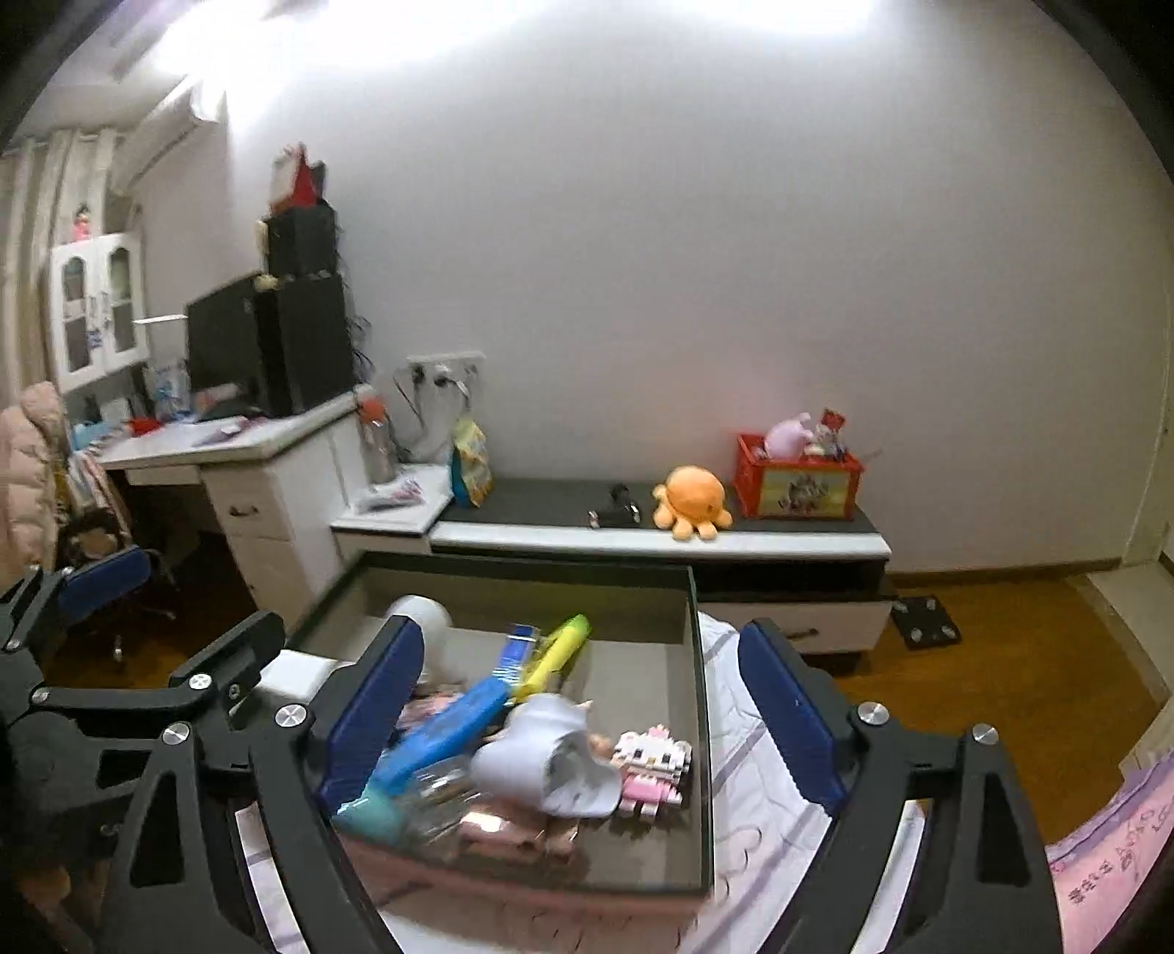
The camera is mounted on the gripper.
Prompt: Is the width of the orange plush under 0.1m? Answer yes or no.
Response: No.

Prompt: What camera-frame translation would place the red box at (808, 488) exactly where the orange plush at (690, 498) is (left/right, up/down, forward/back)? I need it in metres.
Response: 0.333m left, 0.028m down, 0.028m back.

